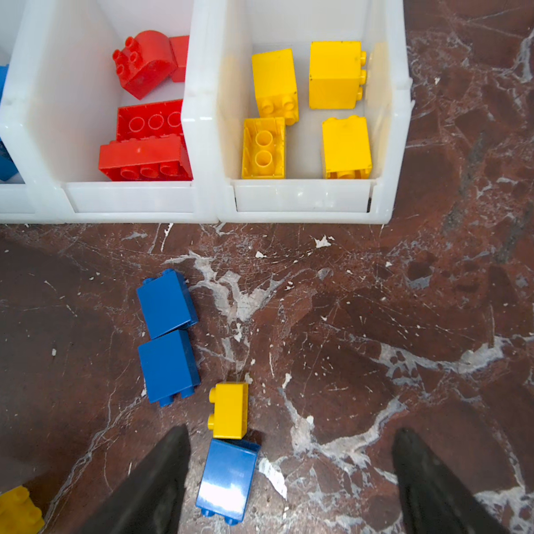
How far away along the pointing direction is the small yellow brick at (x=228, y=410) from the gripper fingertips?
Something like 8 centimeters.
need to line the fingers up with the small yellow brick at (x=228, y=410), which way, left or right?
Left!
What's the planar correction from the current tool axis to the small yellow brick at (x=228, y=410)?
You'd move 4 centimeters left and 8 centimeters down.
